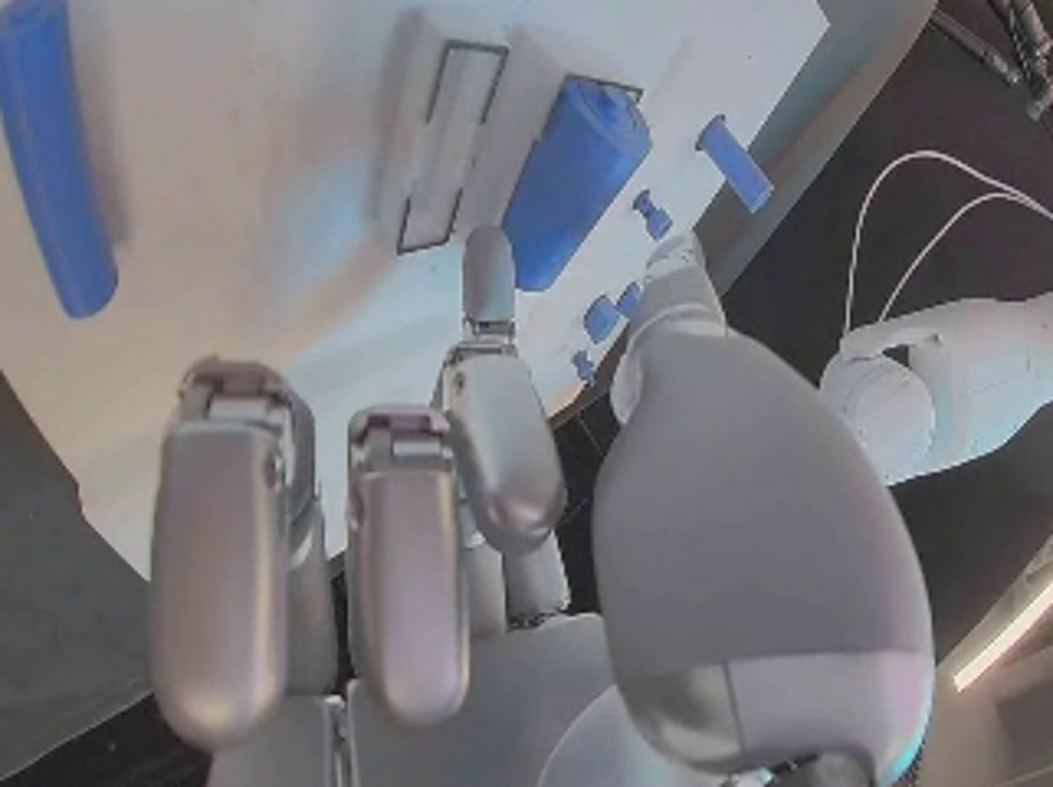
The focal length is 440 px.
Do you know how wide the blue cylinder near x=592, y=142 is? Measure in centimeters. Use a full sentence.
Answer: Side to side, the width of the blue cylinder near x=592, y=142 is about 2.7 centimeters.
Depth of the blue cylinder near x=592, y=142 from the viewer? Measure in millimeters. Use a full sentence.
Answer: The camera is separated from the blue cylinder near x=592, y=142 by 117 millimeters.
